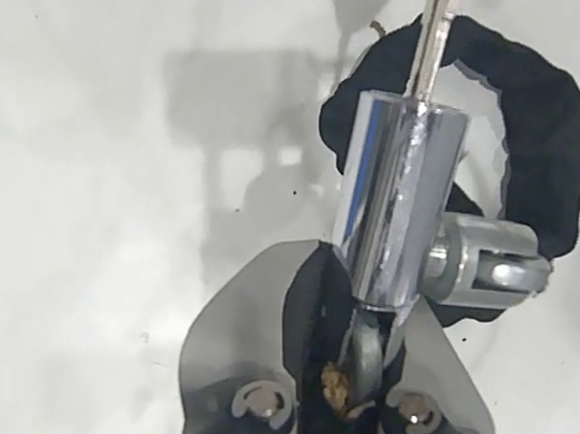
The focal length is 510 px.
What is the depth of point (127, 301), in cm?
25.8
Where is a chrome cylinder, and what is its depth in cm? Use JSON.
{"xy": [405, 143], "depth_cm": 7.7}
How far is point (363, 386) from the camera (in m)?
0.093
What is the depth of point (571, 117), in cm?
20.9
